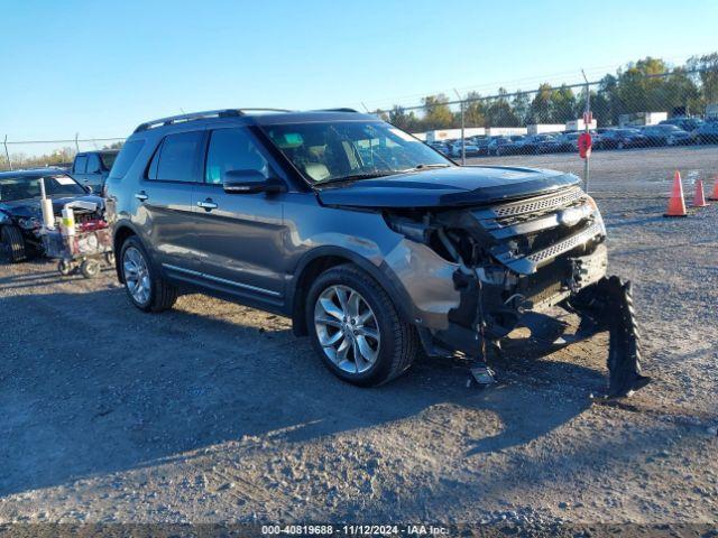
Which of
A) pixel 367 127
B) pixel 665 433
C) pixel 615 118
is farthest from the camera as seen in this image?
pixel 615 118

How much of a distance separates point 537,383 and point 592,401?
0.42m

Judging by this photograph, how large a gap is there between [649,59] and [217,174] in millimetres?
56230

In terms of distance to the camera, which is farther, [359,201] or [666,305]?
[666,305]

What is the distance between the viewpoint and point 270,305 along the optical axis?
517 centimetres

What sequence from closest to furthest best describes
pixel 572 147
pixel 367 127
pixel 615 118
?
pixel 367 127, pixel 572 147, pixel 615 118

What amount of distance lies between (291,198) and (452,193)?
1.39 m

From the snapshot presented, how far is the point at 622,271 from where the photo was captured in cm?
737

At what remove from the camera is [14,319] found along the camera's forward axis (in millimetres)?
7043

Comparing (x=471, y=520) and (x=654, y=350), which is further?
(x=654, y=350)

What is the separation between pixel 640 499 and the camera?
3061mm

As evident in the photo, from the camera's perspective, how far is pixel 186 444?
12.8 ft

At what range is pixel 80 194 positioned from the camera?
1145 centimetres

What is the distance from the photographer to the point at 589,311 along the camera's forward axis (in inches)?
186

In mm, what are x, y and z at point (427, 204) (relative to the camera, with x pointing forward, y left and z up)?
(3938, -429, 401)

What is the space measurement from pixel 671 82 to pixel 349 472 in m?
25.8

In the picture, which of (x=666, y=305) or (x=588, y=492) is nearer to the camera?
(x=588, y=492)

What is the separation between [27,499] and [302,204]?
256 centimetres

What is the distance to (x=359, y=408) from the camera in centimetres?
424

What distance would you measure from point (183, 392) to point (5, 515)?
1542 mm

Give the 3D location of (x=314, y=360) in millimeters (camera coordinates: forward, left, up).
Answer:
(5176, 362, -747)

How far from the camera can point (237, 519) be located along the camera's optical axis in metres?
3.11

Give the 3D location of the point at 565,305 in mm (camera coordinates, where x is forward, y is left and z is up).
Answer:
(4723, -1543, -272)
